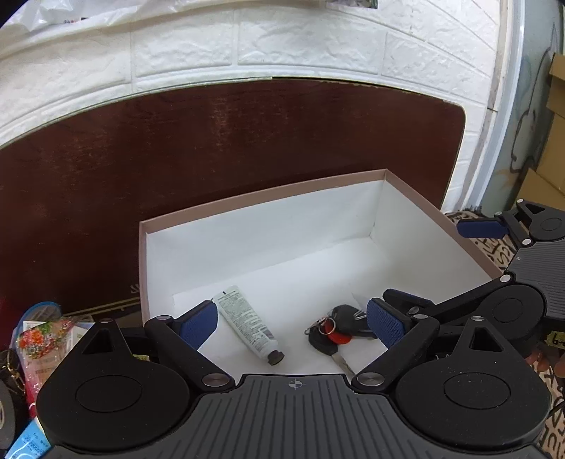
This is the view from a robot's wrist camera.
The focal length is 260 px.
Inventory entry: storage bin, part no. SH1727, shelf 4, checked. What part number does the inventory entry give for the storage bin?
The part number given for the storage bin is SH1727.
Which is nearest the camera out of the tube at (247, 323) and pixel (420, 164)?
the tube at (247, 323)
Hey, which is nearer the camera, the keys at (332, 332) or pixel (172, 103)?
pixel (172, 103)
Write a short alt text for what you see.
A black gripper in front of a white-walled box holding a pale tube and a bunch of keys, with a dark brown panel behind.
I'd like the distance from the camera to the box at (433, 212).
27.1cm
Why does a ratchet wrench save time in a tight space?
It turns the fastener in one direction and swings back freely, so you needn't lift it off and reposition it after each stroke.
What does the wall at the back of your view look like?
The wall is white with a raised brick pattern.
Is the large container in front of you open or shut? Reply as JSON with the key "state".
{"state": "open"}
